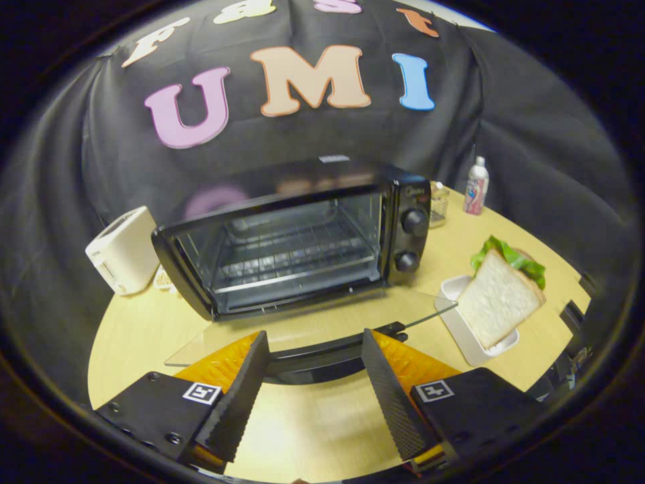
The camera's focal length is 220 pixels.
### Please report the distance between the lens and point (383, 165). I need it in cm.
30.2 centimetres

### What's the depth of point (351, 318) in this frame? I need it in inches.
11.7 inches

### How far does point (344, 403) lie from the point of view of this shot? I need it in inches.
7.0 inches

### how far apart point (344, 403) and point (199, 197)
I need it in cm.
34.2 centimetres

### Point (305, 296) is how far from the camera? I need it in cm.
29.9 centimetres

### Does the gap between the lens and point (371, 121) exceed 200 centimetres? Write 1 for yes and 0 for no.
0

